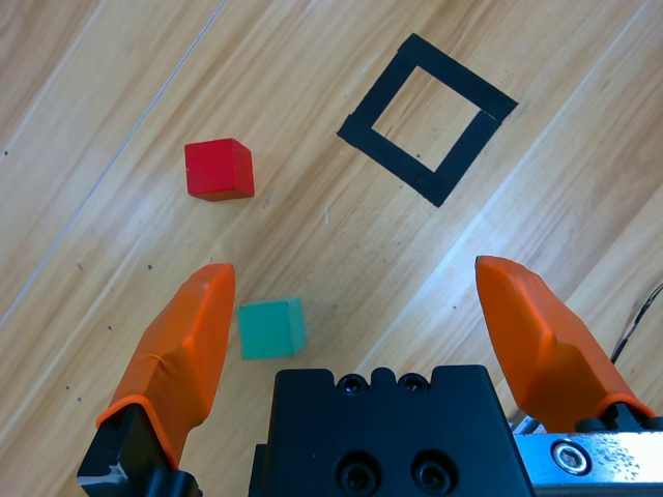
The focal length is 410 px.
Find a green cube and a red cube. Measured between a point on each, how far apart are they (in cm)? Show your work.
Green cube: pixel (272, 331), depth ≈ 29.7 cm
Red cube: pixel (220, 165), depth ≈ 30.8 cm
Difference in the image plane ≈ 13.1 cm
Depth difference = 30.8 - 29.7 = 1.1 cm
Distance = sqrt(difference in the image plane^2 + depth difference^2) = sqrt(13.1^2 + 1.1^2) = 13.1 cm
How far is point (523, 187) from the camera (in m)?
0.312
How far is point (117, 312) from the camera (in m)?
0.362
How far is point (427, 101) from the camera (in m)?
0.325
